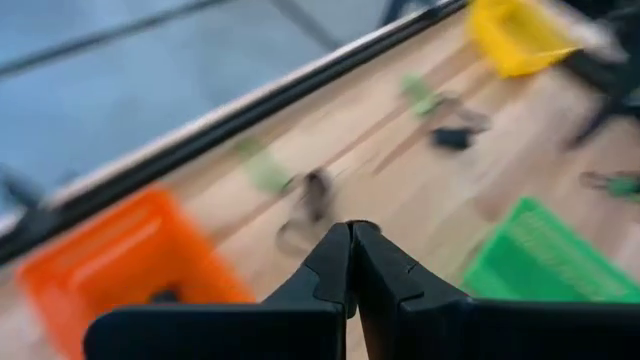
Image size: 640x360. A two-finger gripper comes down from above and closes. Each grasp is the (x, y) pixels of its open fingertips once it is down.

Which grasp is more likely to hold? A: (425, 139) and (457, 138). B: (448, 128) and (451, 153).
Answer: B

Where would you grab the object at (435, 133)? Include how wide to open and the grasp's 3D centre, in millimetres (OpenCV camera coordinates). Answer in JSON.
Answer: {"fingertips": [[418, 134], [479, 145]], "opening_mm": 87, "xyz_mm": [169, -57, 429]}

